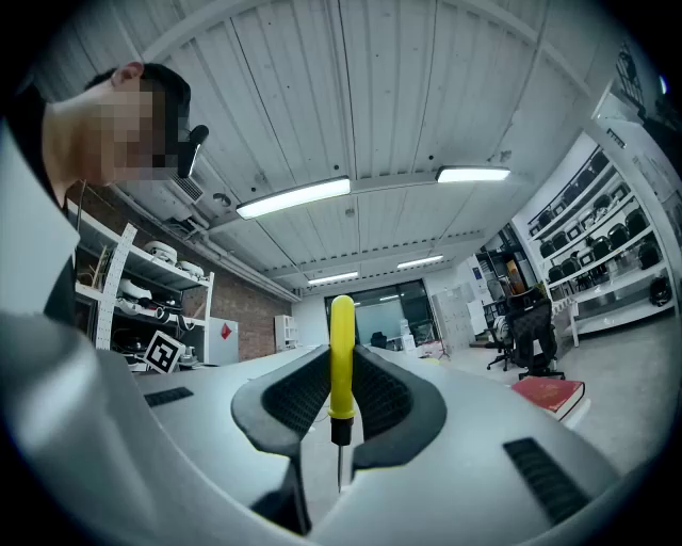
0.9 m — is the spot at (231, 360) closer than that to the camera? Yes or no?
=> no
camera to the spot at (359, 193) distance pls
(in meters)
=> 1.786 m.
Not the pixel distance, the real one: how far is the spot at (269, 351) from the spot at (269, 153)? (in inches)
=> Around 158.0 in, point to point.
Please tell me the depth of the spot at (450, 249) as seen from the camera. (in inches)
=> Close to 163.6 in.
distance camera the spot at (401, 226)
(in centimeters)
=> About 299.4 cm.
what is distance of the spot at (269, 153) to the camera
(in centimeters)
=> I'd estimate 138.8 cm.
